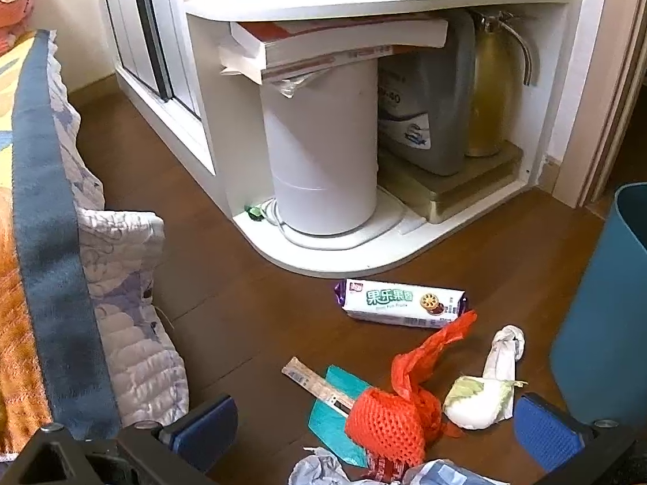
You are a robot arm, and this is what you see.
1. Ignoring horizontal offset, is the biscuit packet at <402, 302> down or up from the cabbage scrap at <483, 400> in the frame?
up
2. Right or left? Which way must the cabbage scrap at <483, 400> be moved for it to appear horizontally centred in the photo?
left
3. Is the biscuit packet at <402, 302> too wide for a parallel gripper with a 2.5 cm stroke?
yep
